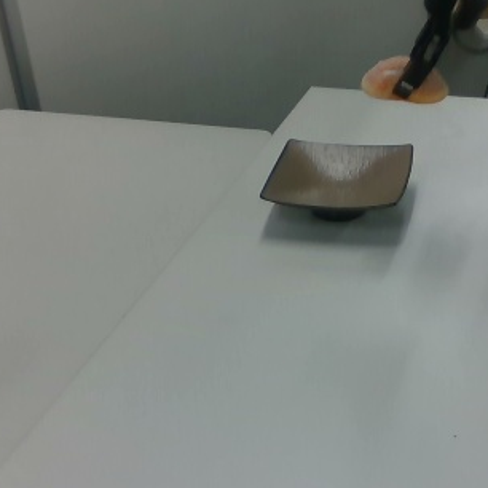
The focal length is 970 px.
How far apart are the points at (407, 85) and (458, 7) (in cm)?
13.4
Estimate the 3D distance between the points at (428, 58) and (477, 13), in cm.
7.9
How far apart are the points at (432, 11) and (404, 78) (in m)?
0.109
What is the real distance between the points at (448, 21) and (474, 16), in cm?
3.2
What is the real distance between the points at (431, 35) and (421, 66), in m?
0.038
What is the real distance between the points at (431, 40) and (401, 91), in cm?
9.4
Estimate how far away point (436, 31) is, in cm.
122.9
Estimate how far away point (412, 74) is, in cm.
127.5
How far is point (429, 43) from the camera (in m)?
1.241
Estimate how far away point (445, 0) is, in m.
1.203
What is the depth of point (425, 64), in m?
1.239
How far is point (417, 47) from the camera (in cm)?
126.9
